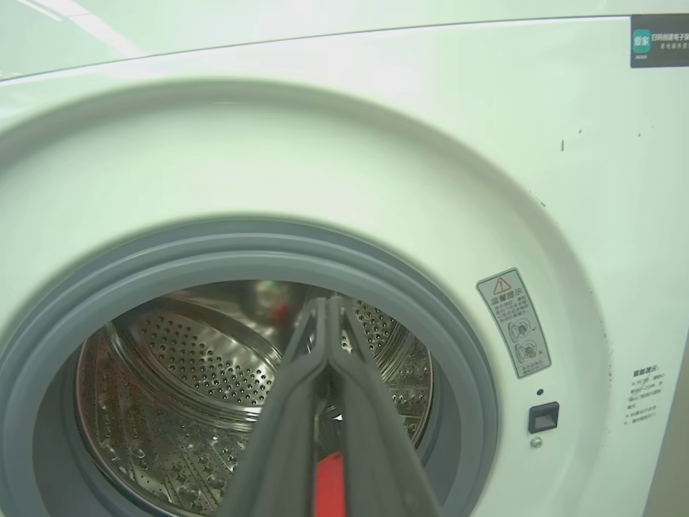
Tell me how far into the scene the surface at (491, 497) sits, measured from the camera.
26.1 centimetres
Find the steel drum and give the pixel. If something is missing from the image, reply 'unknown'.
(191, 374)
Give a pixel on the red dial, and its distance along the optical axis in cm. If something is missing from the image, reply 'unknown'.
unknown
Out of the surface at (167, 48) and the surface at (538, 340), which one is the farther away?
The surface at (538, 340)
